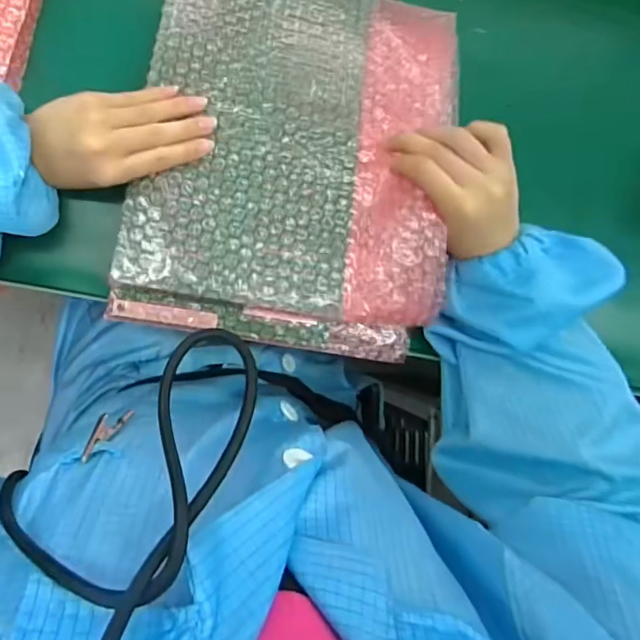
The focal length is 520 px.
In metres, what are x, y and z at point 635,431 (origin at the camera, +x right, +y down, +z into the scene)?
(0.202, 0.066, 0.407)

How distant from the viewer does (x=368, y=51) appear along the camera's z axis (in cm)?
40.7

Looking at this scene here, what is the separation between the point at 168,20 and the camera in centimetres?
35.0

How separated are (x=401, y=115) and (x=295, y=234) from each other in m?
0.128

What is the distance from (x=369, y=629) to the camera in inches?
9.11

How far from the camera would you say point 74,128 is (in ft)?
0.969

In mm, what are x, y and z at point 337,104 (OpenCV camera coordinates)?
(13, -171, 391)

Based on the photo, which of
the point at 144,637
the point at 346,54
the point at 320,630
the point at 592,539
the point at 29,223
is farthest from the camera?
the point at 346,54

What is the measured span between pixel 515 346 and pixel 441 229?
9.5 cm

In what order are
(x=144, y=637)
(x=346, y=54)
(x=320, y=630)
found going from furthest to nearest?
1. (x=346, y=54)
2. (x=320, y=630)
3. (x=144, y=637)

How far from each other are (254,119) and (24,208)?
6.97 inches

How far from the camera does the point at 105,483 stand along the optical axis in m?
0.253

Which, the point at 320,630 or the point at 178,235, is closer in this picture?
the point at 320,630

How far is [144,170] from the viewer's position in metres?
0.330

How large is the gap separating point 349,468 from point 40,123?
0.951 ft

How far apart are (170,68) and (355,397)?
1.425 ft

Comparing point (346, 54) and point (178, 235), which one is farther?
point (346, 54)

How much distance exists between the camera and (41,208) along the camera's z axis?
0.304 metres

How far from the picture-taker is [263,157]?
14.66 inches

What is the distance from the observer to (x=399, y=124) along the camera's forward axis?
39.8 centimetres

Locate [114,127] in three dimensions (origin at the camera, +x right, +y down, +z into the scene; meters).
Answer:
(-0.134, -0.126, 0.304)

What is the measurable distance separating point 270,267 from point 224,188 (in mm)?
66

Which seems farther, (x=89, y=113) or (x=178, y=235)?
(x=178, y=235)
